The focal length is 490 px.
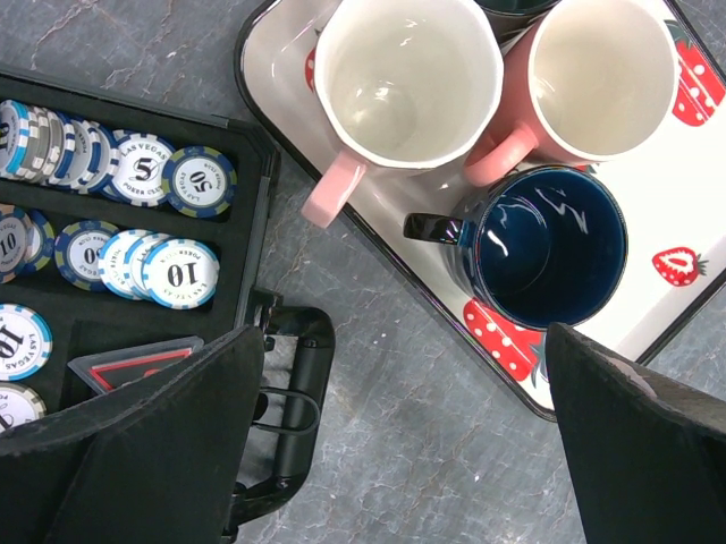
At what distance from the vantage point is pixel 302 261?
1.088ft

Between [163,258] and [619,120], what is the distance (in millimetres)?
258

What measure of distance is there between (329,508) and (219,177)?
9.43 inches

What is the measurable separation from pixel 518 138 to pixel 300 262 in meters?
0.162

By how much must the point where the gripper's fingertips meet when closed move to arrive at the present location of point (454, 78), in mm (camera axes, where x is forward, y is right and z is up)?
(91, 33, 115)

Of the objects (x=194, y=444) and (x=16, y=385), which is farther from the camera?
(x=16, y=385)

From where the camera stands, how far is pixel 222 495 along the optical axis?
0.389 ft

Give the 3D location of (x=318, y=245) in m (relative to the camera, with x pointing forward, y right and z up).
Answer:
(0.331, -0.029, 0.018)

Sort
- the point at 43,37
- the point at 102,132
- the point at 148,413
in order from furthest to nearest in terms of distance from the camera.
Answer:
1. the point at 43,37
2. the point at 102,132
3. the point at 148,413

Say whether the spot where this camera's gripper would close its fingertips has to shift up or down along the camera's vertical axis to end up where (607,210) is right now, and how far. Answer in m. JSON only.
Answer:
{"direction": "up", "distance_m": 0.053}

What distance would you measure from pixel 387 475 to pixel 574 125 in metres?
0.269

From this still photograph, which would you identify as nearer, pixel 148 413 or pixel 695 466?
pixel 695 466

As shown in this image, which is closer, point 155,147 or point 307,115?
point 155,147

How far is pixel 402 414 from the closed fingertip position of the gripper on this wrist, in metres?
0.218

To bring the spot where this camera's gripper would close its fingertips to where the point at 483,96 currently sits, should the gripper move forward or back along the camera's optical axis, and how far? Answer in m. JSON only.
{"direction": "forward", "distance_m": 0.069}

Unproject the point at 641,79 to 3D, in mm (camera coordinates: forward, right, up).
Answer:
(239, 143, 99)

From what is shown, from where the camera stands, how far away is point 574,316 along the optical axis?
0.865 feet

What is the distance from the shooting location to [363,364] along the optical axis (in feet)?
1.125

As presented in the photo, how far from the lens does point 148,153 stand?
27.9cm

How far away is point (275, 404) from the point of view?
0.325 metres

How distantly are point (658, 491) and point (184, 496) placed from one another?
8.8 cm

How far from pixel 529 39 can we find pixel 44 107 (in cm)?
24.6

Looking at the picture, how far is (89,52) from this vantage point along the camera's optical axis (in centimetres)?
30.7

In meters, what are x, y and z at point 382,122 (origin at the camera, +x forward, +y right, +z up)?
(0.316, 0.013, 0.096)

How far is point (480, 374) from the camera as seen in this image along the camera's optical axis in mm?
352

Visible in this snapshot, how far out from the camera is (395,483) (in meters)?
0.355

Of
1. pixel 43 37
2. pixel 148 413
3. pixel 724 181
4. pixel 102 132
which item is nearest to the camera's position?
pixel 148 413
